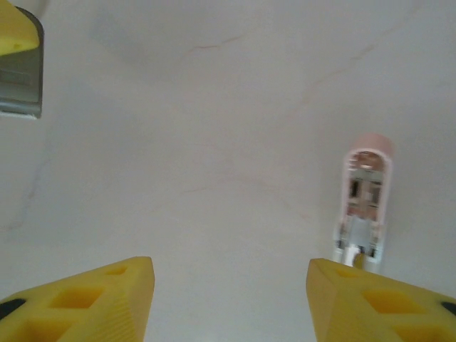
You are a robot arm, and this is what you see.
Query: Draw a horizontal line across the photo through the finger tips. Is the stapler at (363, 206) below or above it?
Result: above
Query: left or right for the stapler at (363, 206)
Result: right
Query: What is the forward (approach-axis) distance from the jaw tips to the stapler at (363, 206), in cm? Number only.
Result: 7.2
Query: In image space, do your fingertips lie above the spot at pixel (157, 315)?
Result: yes
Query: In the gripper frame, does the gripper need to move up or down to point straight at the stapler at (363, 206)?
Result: down
